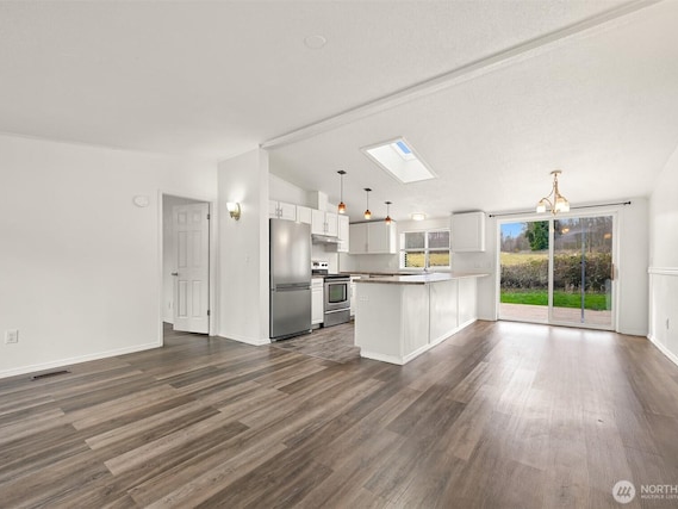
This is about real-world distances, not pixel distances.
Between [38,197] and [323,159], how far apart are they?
339 cm

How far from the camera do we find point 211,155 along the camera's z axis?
457 cm

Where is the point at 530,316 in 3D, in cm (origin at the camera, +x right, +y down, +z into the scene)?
(385, 125, 628)

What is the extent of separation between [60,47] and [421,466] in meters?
3.47

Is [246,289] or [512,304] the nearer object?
[246,289]

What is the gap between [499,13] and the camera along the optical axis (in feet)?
6.48

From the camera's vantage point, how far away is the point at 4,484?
1.60 m

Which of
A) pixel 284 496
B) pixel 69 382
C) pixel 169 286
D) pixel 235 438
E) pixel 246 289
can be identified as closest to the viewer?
pixel 284 496

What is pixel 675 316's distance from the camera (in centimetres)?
352

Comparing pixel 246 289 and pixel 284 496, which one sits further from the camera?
pixel 246 289

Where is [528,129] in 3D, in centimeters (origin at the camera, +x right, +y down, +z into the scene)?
(211, -139, 348)

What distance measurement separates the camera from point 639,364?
354 centimetres

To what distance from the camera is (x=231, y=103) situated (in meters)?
3.05

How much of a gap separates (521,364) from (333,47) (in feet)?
12.0

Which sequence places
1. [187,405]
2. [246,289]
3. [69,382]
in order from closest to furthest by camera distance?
1. [187,405]
2. [69,382]
3. [246,289]

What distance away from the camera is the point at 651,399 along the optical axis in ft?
8.45

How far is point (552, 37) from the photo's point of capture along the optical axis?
2.18 metres

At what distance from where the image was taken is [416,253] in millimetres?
7544

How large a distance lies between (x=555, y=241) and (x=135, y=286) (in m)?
6.95

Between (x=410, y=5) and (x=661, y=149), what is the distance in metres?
3.78

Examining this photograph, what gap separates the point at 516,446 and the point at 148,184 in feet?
15.6

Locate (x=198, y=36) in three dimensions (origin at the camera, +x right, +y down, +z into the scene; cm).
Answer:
(-94, -146, 211)

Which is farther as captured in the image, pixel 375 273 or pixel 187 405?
pixel 375 273
